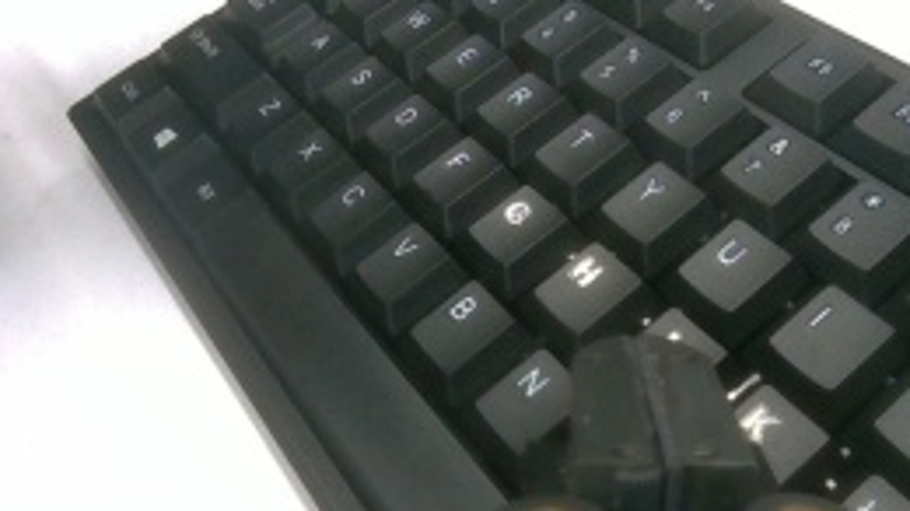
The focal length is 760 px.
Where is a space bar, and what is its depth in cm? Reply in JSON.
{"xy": [425, 491], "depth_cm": 11.3}
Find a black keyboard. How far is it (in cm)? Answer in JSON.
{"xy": [498, 145], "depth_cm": 14.7}
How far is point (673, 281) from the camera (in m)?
0.12
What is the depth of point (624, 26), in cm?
16.1
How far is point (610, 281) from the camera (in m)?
0.12
